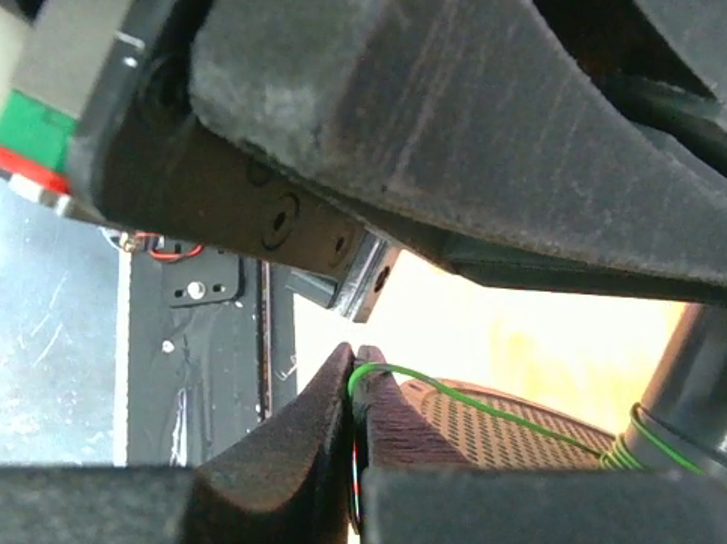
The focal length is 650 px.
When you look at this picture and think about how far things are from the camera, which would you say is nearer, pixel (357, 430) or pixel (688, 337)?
pixel (357, 430)
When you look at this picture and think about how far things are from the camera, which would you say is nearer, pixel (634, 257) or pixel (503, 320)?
pixel (634, 257)
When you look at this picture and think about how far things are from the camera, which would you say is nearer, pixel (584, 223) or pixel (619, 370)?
pixel (584, 223)
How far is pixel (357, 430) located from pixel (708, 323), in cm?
approx. 9.4 cm
